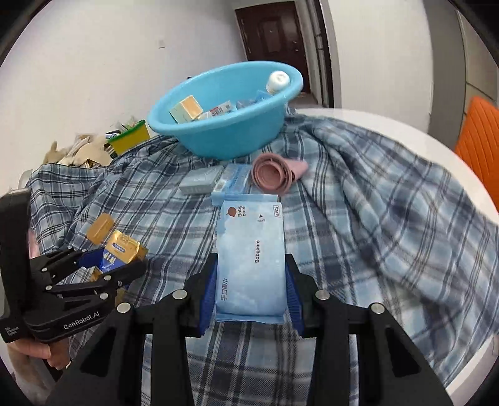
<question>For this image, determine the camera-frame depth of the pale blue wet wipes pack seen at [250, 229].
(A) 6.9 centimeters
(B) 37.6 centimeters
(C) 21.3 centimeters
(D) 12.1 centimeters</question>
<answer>D</answer>
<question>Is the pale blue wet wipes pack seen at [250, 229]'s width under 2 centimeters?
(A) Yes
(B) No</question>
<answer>B</answer>
